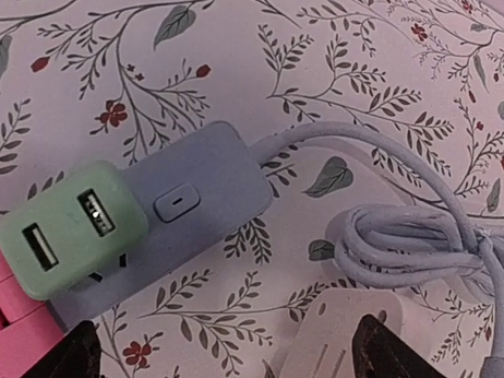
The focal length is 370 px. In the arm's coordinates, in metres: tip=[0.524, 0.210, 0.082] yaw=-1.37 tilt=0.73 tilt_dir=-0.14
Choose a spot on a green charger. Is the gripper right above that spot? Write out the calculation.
Green charger: pixel (73, 229)
Spot straight below the gripper: (181, 302)
Offset right in the picture ≈ -0.041 m
Offset up in the picture ≈ 0.031 m
Picture right, in the arm's axes = (cos(yaw), sin(yaw)) = (cos(-1.37), sin(-1.37)) = (0.199, -0.980)
Picture up, in the arm's axes = (-sin(yaw), cos(yaw)) = (0.980, 0.199)
Move = offset right × picture right + offset up × picture up = -0.041 × (0.199, -0.980) + 0.031 × (0.980, 0.199) = (0.022, 0.046) m
Goal = tip + move = (0.524, 0.210) + (0.022, 0.046) = (0.546, 0.256) m
Length of the move = √(0.022² + 0.046²) = 0.051 m
Lined up (within 0.02 m)? 0.051 ≥ 0.02, so no
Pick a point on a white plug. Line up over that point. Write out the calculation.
White plug: pixel (315, 375)
Spot straight below the gripper: (181, 302)
Offset right in the picture ≈ 0.042 m
Offset up in the picture ≈ -0.026 m
Picture right, in the arm's axes = (cos(yaw), sin(yaw)) = (cos(-1.37), sin(-1.37)) = (0.199, -0.980)
Picture up, in the arm's axes = (-sin(yaw), cos(yaw)) = (0.980, 0.199)
Move = offset right × picture right + offset up × picture up = 0.042 × (0.199, -0.980) + (-0.026) × (0.980, 0.199) = (-0.017, -0.046) m
Goal = tip + move = (0.524, 0.210) + (-0.017, -0.046) = (0.507, 0.164) m
Length of the move = √((-0.017)² + (-0.046)²) = 0.049 m
Lined up already (within 0.02 m)? 0.049 ≥ 0.02, so no
